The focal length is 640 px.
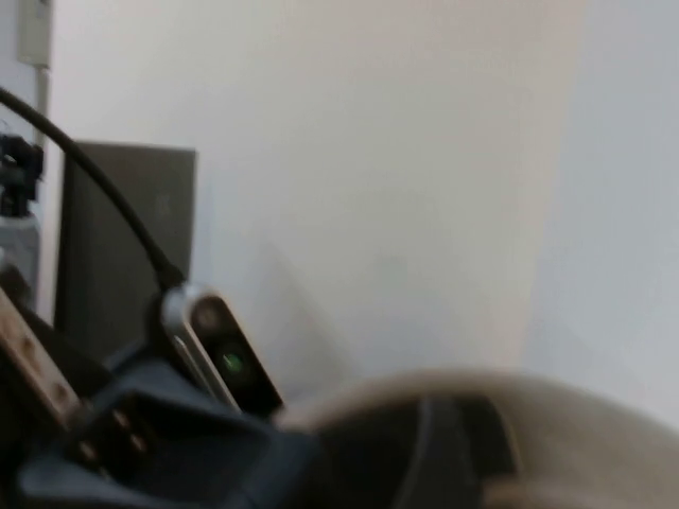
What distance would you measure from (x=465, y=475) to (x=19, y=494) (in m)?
0.109

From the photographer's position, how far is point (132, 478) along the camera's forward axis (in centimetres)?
14.9

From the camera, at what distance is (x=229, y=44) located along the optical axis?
77.2cm

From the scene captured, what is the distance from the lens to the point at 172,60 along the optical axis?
79.4 centimetres

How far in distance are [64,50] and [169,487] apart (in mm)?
836

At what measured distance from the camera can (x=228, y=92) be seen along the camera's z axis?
779 mm

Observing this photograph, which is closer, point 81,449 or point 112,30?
point 81,449

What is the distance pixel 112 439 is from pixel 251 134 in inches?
25.77

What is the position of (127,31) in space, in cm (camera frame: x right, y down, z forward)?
(-25.9, -29.4, 80.4)

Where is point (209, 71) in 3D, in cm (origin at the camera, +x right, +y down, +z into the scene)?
(-15.5, -23.8, 78.3)

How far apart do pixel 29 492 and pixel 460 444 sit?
0.335ft

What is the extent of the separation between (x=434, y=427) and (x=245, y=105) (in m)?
0.722

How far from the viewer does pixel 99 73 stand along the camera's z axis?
82.4 cm

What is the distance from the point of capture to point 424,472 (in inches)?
3.40

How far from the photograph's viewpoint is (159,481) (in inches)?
5.58

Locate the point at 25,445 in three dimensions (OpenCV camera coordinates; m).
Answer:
(-0.076, 0.044, 0.159)

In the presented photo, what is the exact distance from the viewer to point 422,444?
0.309ft

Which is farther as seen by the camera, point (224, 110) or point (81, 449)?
point (224, 110)

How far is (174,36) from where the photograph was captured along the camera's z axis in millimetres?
790

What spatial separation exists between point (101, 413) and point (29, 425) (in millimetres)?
23
